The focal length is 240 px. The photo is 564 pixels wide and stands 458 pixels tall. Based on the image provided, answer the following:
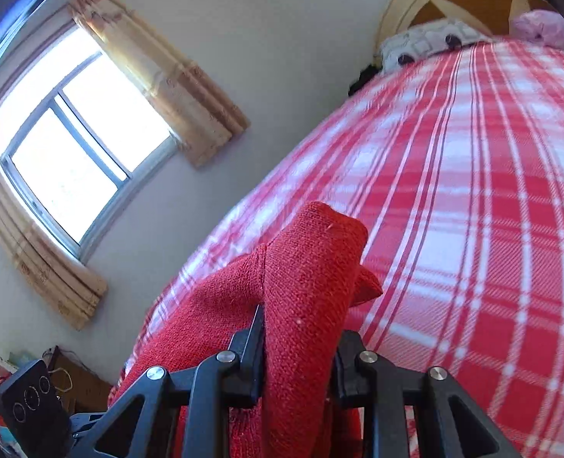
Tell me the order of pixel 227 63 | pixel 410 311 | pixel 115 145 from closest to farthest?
1. pixel 410 311
2. pixel 115 145
3. pixel 227 63

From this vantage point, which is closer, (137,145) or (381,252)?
(381,252)

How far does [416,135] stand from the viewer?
31.1cm

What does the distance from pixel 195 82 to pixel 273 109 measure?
564 mm

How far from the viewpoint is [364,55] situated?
1.296m

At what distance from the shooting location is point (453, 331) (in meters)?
0.118

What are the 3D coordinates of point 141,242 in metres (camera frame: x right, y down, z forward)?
(-0.785, 0.061, 1.148)

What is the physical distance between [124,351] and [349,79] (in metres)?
2.493

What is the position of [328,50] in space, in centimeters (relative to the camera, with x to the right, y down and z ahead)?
(33.5, -142.0, 143.8)

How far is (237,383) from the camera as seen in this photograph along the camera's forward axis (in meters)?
0.065

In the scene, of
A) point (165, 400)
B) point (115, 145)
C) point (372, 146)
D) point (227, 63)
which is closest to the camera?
point (165, 400)

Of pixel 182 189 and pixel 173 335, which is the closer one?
pixel 173 335

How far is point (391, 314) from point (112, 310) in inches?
57.15

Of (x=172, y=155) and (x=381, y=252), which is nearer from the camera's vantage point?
(x=381, y=252)

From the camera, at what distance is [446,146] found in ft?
0.802

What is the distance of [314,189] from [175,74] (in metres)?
1.208

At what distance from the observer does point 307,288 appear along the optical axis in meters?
0.086

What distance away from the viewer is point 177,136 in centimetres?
115.3

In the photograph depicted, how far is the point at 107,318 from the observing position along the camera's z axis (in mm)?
1033

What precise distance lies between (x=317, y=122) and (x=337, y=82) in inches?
17.74

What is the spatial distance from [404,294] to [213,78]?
153.7cm

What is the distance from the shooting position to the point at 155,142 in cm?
121.9

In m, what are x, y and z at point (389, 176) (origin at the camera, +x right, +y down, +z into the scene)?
(0.142, -0.073, 0.289)
